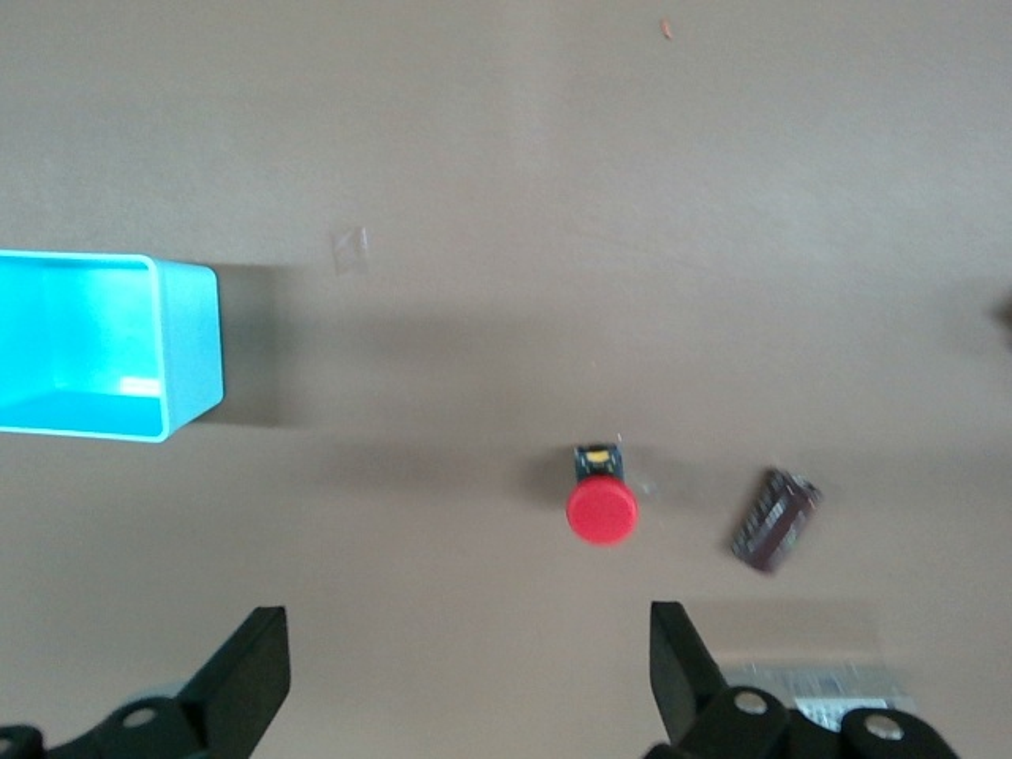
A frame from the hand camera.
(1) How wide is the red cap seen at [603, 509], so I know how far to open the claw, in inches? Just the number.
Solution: 1.5
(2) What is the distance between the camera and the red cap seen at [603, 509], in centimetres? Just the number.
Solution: 32.9
